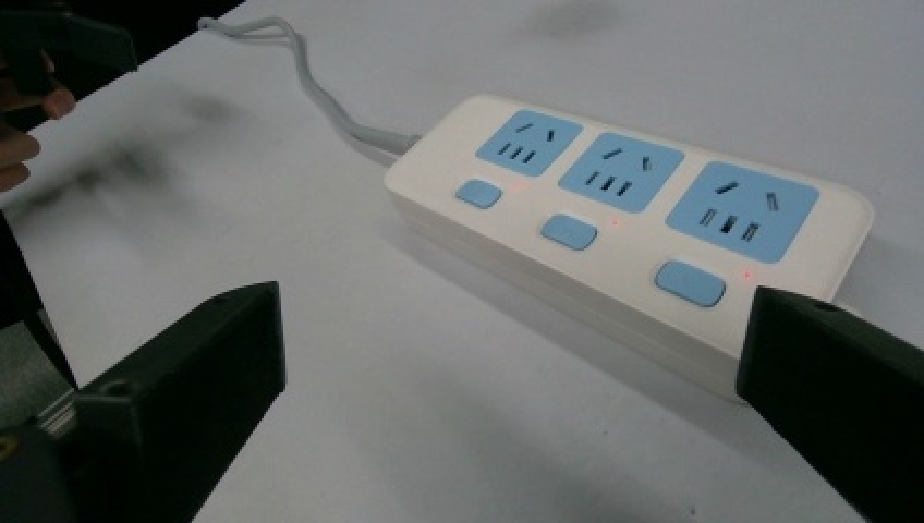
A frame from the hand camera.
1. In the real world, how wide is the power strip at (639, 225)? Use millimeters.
That'd be about 74 millimeters.
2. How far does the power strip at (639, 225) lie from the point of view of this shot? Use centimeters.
Maybe 15.5 centimeters.
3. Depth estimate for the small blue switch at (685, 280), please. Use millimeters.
Roughly 139 millimeters.
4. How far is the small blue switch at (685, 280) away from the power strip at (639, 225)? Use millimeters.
25 millimeters or so.
